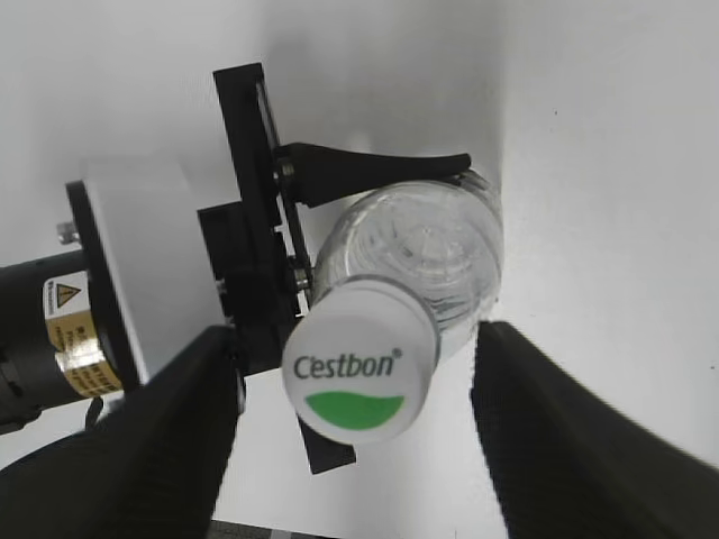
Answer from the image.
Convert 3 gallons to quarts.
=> 12 quarts
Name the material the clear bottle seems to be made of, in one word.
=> Plastic
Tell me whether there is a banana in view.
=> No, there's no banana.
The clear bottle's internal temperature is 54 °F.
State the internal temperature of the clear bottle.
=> 54 °F
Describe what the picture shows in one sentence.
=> A clear bottle with a white Cestbon cap sits on a pale surface next to black mechanical parts, with two blurry dark gripper fingers in the foreground.
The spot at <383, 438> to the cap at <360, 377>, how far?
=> About 1.5 centimetres
